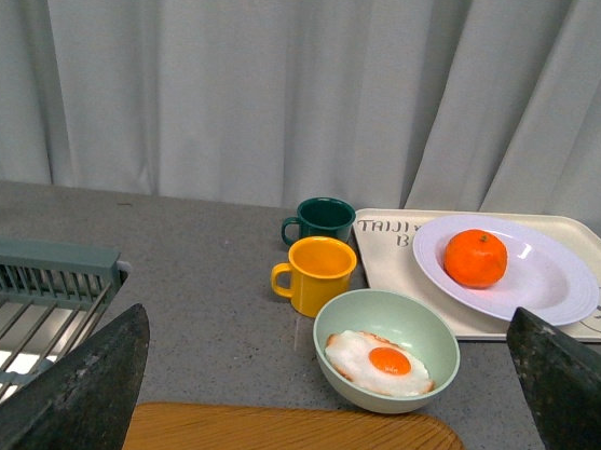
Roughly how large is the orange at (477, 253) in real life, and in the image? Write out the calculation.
Real size ≈ 7.2 cm
Edges: (466, 286), (485, 231)
Apparent size = √((485 - 466)² + (286 - 231)²) = 58 px
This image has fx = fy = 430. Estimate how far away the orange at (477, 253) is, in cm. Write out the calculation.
Depth = focal length × real size / apparent size = 430 × 7.2 / 58 = 53.4 cm
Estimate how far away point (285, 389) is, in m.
0.407
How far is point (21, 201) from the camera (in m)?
0.687
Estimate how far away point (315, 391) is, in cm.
40.6
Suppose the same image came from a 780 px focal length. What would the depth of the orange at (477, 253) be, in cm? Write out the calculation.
Depth = focal length × real size / apparent size = 780 × 7.2 / 58 = 96.8 cm
